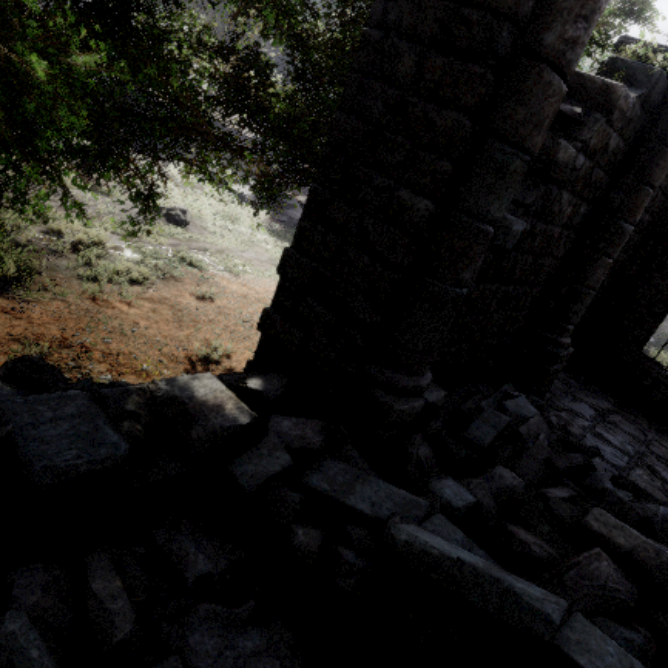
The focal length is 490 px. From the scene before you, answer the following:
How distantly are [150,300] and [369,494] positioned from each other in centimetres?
700

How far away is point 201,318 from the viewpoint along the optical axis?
31.6 ft

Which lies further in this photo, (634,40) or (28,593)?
(634,40)

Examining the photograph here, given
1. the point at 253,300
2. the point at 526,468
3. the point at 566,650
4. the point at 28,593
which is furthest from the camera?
the point at 253,300

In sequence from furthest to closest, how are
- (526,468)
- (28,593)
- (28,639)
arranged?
(526,468)
(28,593)
(28,639)

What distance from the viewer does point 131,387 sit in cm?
429

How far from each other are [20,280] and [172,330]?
7.65 ft

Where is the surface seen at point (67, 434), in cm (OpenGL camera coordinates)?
(-181, -71, -354)

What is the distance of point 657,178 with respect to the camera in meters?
7.83

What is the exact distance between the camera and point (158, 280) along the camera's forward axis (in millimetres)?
10597

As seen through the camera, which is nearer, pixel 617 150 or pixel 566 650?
pixel 566 650

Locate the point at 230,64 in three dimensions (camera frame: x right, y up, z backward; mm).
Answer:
(-1504, 4016, -8103)

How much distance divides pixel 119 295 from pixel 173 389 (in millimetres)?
5472

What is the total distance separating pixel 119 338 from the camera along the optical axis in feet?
26.1

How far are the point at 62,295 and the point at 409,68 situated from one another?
674 cm

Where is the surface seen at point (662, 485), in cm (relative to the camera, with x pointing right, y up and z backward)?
(585, -270, -801)

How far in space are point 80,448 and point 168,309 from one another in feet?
20.8

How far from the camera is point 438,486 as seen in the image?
4.64 meters

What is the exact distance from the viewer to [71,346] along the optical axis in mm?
7255

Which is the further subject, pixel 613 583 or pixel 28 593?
pixel 613 583

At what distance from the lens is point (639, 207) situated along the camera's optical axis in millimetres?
7990

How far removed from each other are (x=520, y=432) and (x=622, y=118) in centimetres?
450

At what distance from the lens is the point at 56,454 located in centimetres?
335
